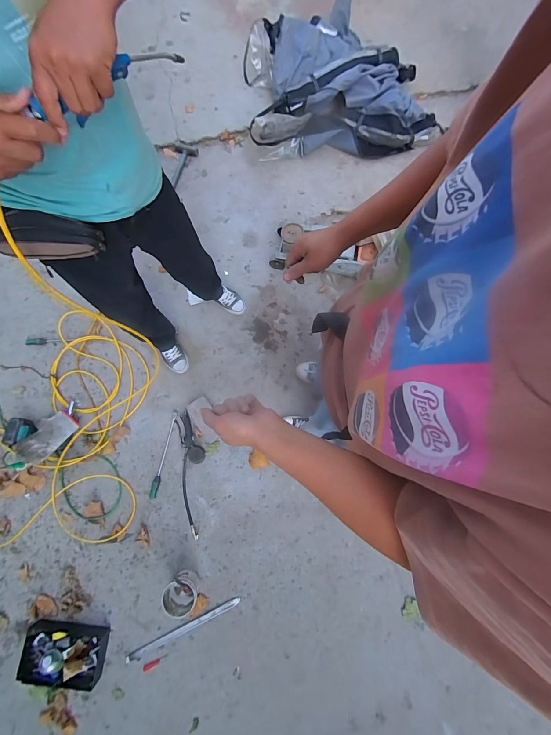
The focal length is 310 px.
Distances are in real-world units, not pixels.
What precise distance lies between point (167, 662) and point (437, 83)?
3.001 meters

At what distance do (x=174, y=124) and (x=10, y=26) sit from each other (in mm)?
1606

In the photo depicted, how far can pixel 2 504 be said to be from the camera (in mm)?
1188

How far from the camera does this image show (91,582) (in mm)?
1153

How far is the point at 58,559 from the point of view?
1.172m

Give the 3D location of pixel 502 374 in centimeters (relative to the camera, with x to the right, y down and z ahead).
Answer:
(12.8, 0.4, 17.2)

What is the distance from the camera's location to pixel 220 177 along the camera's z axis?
167.4cm

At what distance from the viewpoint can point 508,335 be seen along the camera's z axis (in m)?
0.173

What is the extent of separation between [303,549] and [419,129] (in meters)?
2.174

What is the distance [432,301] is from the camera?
0.752ft

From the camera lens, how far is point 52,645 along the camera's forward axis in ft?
3.405

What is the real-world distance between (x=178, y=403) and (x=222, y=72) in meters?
1.902

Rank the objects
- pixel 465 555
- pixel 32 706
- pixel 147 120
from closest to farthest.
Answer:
1. pixel 465 555
2. pixel 32 706
3. pixel 147 120

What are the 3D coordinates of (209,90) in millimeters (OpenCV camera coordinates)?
(-374, -1565, 1728)

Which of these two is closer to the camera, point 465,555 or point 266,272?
point 465,555

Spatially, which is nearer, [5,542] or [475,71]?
[5,542]

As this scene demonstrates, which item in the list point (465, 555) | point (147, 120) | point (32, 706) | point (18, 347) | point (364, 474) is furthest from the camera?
point (147, 120)

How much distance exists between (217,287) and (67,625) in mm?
1393

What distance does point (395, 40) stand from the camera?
69.41 inches

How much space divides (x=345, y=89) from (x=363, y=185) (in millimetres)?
480

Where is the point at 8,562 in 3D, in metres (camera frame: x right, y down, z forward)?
(-0.993, 0.724, 1.138)

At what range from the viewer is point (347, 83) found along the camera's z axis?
61.72 inches
